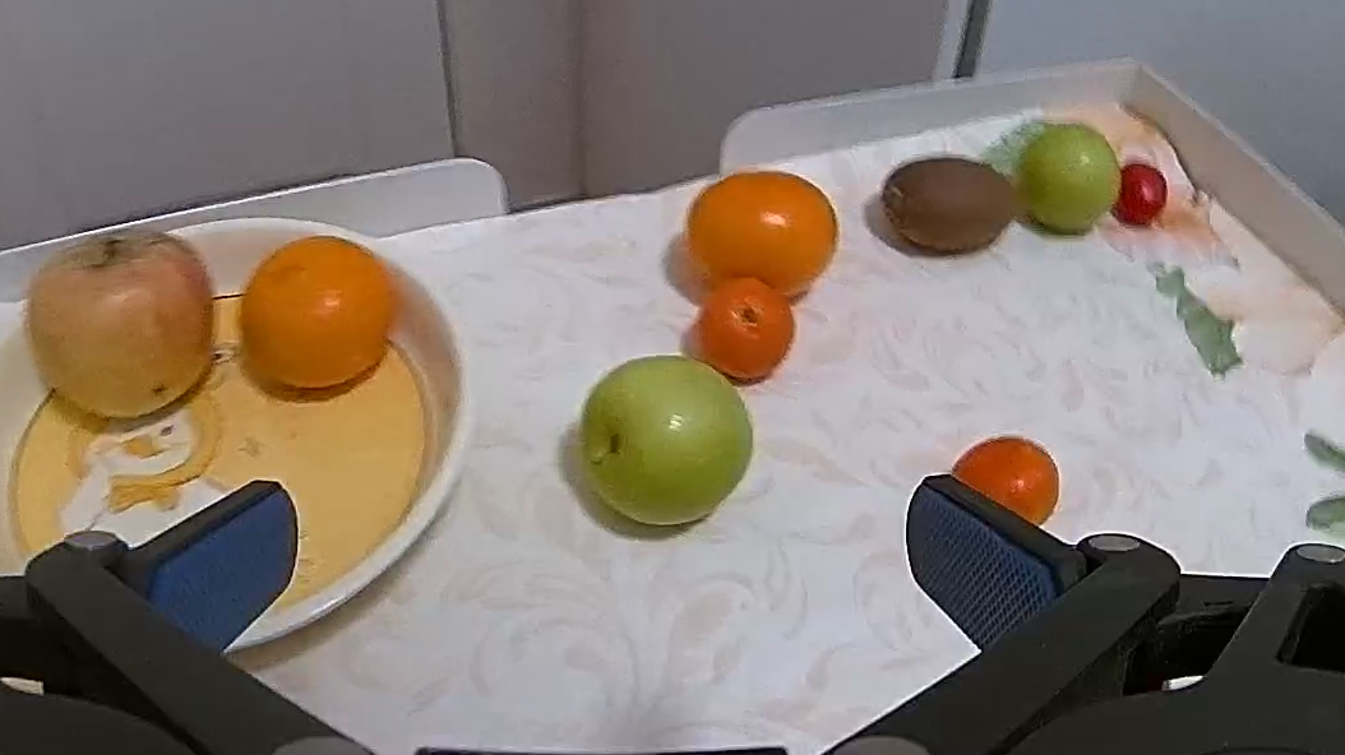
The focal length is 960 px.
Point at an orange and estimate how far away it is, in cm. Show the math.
Location: (320, 300)
Endpoints: (240, 311), (394, 311)
Apparent size = 394 - 240 = 154 px
Actual size ≈ 5.6 cm
Distance from the camera = focal length × actual size / apparent size = 960 × 5.6 / 154 = 34.9 cm
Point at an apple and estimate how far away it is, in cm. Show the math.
Location: (661, 426)
Endpoints: (579, 439), (752, 439)
Apparent size = 752 - 579 = 173 px
Actual size ≈ 5.4 cm
Distance from the camera = focal length × actual size / apparent size = 960 × 5.4 / 173 = 30.0 cm
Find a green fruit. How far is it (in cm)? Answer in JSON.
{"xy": [1064, 167], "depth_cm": 40.5}
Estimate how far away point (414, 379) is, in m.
0.35
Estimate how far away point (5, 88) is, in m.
1.11
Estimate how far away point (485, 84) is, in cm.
136.5
